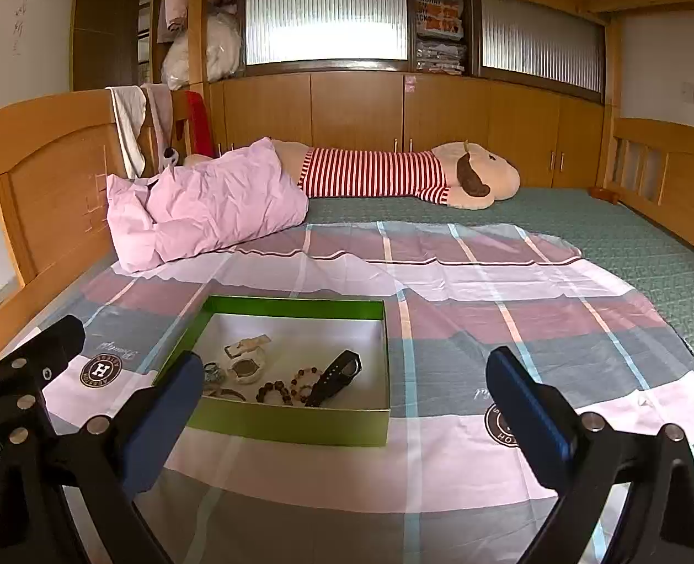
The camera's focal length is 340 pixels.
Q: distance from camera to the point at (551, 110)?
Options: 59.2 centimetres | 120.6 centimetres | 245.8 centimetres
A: 120.6 centimetres
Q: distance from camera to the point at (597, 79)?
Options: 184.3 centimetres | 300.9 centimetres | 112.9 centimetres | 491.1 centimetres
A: 112.9 centimetres
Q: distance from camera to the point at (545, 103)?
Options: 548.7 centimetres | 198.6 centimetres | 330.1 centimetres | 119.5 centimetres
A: 119.5 centimetres
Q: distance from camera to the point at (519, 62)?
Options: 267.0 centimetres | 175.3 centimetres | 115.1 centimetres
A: 115.1 centimetres
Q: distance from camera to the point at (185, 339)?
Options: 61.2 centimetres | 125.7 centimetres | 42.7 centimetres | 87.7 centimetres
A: 42.7 centimetres
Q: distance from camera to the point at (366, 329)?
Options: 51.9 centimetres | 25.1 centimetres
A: 51.9 centimetres
